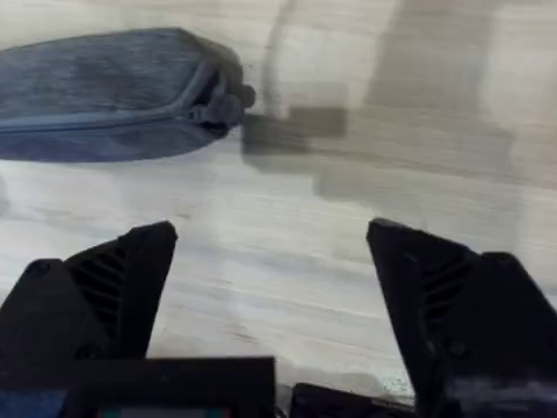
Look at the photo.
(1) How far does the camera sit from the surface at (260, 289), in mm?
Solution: 397 mm
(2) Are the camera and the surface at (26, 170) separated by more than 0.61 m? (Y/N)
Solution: N
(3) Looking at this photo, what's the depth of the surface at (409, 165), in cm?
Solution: 32 cm
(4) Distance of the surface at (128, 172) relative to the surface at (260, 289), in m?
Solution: 0.16 m
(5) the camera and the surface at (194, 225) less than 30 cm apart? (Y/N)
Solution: N
